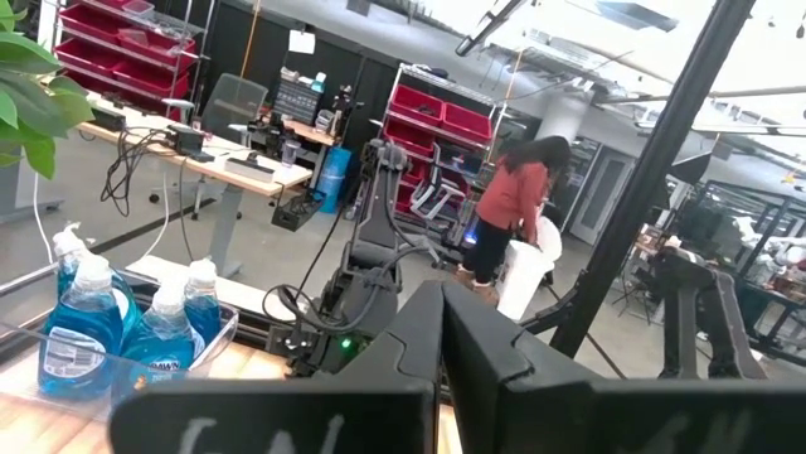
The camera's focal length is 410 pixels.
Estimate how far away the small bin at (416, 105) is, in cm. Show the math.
Real size ≈ 55.6 cm
Opposite edges: (393, 96), (442, 115)
Apparent size = √((442 - 393)² + (115 - 96)²) = 53 px
Distance = focal length × real size / apparent size = 410 × 55.6 / 53 = 430.1 cm
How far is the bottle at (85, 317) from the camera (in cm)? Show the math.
Real size ≈ 16.4 cm
Opposite edges: (70, 397), (98, 256)
Apparent size = √((98 - 70)² + (397 - 256)²) = 144 px
Distance = focal length × real size / apparent size = 410 × 16.4 / 144 = 46.7 cm
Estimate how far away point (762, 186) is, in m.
4.490
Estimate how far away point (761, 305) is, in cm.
422.8
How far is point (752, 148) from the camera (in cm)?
450.6
